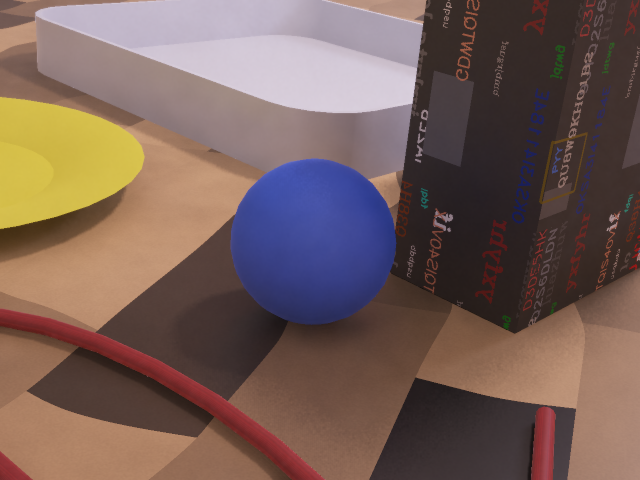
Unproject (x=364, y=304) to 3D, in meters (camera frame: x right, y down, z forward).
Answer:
(0.015, 0.022, 0.298)

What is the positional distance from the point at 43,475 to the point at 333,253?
10.7cm

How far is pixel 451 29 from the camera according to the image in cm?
30.6

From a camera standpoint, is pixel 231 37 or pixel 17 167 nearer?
pixel 17 167

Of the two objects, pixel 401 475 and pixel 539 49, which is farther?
pixel 539 49

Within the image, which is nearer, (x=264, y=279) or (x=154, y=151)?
(x=264, y=279)

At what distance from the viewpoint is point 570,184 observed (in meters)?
0.306

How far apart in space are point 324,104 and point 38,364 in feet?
1.096

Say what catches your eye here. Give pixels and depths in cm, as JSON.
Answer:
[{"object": "tray", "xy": [254, 59], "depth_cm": 66.9}]

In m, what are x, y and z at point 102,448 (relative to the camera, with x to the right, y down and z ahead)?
(-0.058, 0.056, 0.238)

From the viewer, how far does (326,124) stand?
431 millimetres

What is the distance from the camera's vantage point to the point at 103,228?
369mm

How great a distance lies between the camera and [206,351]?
11.34 inches

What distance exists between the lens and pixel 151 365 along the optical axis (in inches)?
10.55

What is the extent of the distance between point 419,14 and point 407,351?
715 mm

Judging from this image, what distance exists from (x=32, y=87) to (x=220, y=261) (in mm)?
269

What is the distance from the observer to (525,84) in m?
0.291

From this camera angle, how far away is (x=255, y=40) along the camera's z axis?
73.4 centimetres
